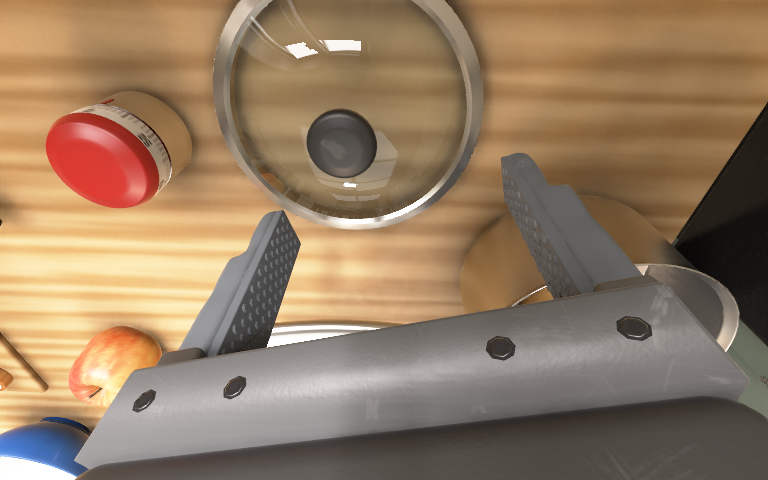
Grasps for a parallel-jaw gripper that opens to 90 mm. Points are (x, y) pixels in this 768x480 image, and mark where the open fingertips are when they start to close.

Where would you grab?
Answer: [[298, 112], [392, 144]]

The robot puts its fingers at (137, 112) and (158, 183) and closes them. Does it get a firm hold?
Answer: No

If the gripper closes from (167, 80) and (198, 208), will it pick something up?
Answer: No

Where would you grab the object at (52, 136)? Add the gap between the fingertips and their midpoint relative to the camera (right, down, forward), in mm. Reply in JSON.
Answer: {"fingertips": [[68, 89], [176, 198]], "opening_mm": 84, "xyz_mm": [-169, -60, 236]}

